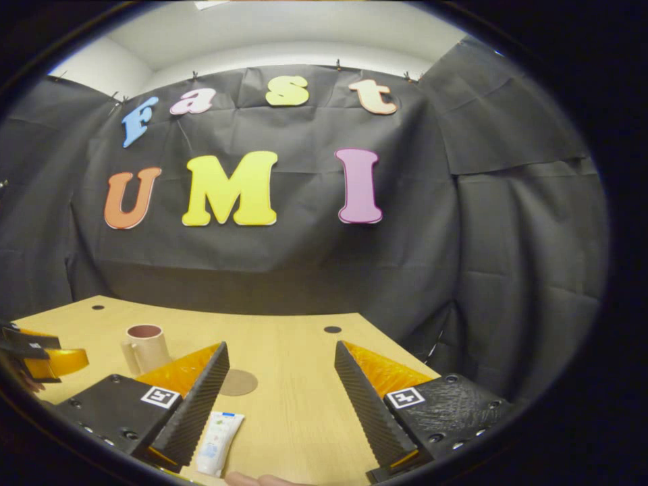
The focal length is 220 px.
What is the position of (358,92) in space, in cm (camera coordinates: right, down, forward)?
(21.4, -83.0, 80.5)

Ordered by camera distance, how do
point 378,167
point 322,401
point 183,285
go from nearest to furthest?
point 322,401, point 183,285, point 378,167

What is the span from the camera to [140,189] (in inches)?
23.81

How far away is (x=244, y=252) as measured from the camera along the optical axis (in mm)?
644

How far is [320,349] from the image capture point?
17.17 inches

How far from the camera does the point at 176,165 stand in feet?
2.16

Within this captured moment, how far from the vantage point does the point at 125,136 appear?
25.05 inches

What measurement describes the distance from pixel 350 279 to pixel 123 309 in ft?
2.59

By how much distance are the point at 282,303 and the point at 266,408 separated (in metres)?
0.44

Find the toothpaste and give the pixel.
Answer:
[219, 441]

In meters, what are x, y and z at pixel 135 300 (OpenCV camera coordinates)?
(-0.676, 0.241, 0.540)

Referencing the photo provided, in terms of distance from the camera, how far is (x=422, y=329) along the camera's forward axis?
69.7 cm

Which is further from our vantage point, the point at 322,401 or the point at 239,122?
the point at 239,122

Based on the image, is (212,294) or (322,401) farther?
(212,294)

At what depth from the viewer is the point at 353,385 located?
9.6 cm

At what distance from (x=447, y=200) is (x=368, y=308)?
0.54m

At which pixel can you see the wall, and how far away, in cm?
(271, 269), 65.2 cm

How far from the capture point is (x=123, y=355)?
24.5 centimetres

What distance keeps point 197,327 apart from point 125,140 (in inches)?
44.70
